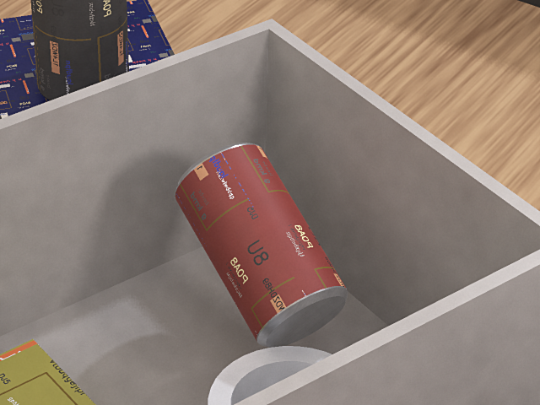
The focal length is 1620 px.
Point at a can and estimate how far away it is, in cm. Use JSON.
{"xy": [260, 245], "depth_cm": 101.6}
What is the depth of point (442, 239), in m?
1.04
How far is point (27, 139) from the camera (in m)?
1.03
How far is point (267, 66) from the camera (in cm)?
113.4
